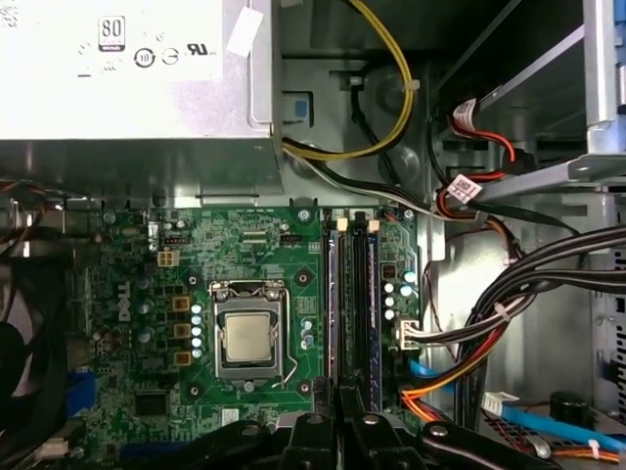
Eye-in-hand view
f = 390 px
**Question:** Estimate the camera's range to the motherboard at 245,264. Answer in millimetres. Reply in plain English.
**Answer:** The distance from the camera to the motherboard at 245,264 is 266 millimetres.

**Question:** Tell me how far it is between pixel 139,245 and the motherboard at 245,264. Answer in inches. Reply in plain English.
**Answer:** Measured point to point, pixel 139,245 and the motherboard at 245,264 are 3 inches apart.

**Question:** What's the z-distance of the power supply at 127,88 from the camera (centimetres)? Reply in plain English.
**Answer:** Seen from the camera, the power supply at 127,88 lies at a depth of 12 centimetres.

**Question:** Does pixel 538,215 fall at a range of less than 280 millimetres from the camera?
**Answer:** yes

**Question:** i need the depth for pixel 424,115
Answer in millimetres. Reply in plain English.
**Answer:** The distance from the camera to pixel 424,115 is 281 millimetres.

